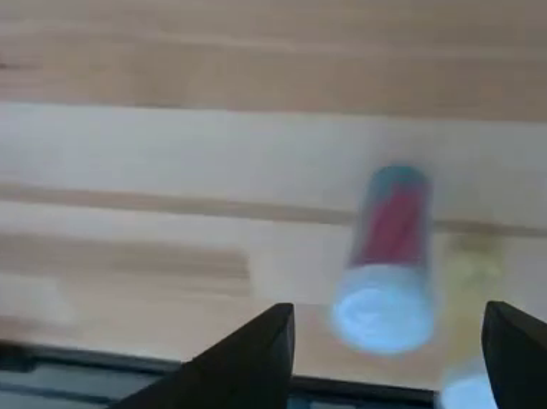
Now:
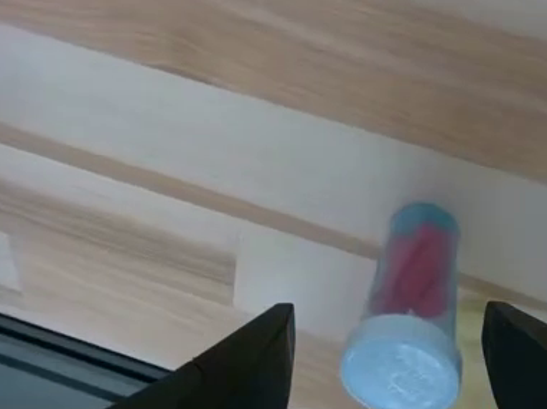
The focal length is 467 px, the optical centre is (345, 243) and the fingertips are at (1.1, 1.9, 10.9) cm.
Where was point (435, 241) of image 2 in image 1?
[405, 197]
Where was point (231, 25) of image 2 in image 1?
[183, 55]
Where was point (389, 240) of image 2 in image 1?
[365, 204]
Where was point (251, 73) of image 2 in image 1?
[213, 90]
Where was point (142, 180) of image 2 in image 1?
[150, 205]
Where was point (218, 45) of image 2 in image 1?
[178, 73]
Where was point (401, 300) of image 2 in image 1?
[377, 253]
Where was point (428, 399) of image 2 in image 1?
[413, 333]
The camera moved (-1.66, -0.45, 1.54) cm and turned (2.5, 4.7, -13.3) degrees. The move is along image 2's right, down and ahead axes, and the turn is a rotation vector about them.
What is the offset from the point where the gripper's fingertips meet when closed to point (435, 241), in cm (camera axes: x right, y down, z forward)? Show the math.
In image 1: (405, 197)
Lens distortion: small
Without the rotation = (405, 197) rotated by (-2.5, -4.7, 13.3) degrees = (373, 228)
Parallax in x = 373 - 435 = -62 px
Pixels from centre = 373 - 345 = 28 px
Depth = (focal length * move right - pixels from centre * move ahead) / parallax = (467 * (-1.66) - 28 * 1.54) / (-62) = (-775.22 - 43.12) / (-62) = -818.34 / (-62) = 13.2 cm
Right of the camera = (x - centre x) * depth / focal length = (435 - 345) * 13.2 / 467 = 2.5 cm
Down from the camera = (y - centre y) * depth / focal length = (241 - 243) * 13.2 / 467 = -0.1 cm
From the fingertips = (right, down, depth) - fingertips = (2.5, -0.1, 13.2) - (1.1, 1.9, 10.9) = (1.4, -2.0, 2.3) cm
Would closing now pinch that exact spot? no
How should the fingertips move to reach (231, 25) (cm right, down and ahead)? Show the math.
In image 1: (183, 55)
Lens distortion: small
Without the rotation = (183, 55) rotated by (-2.5, -4.7, 13.3) degrees = (189, 36)
Parallax in x = 189 - 231 = -42 px
Pixels from centre = 189 - 345 = -156 px
Depth = (focal length * move right - pixels from centre * move ahead) / parallax = (467 * (-1.66) - (-156) * 1.54) / (-42) = (-775.22 - (-240.24)) / (-42) = -534.98 / (-42) = 12.7 cm
Right of the camera = (x - centre x) * depth / focal length = (231 - 345) * 12.7 / 467 = -3.1 cm
Down from the camera = (y - centre y) * depth / focal length = (25 - 243) * 12.7 / 467 = -5.9 cm
From the fingertips = (right, down, depth) - fingertips = (-3.1, -5.9, 12.7) - (1.1, 1.9, 10.9) = (-4.2, -7.8, 1.8) cm
Would closing now pinch that exact spot? no
